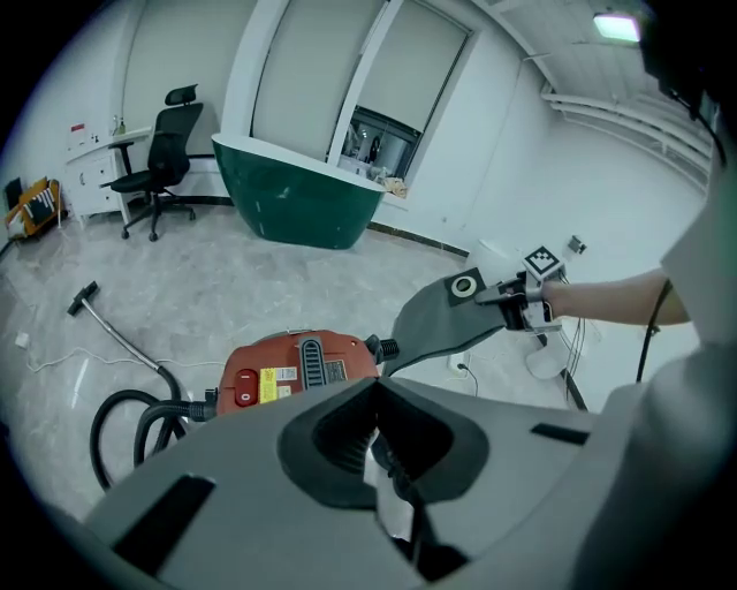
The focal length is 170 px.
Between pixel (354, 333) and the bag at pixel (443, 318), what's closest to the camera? Going with the bag at pixel (443, 318).
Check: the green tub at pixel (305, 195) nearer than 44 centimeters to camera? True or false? False
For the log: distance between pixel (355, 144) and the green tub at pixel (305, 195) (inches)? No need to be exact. That's roughly 44 inches.
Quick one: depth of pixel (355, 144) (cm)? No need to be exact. About 146 centimeters.
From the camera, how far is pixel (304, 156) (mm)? 1192 millimeters from the camera.
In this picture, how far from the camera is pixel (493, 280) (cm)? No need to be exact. That's 188 centimeters.
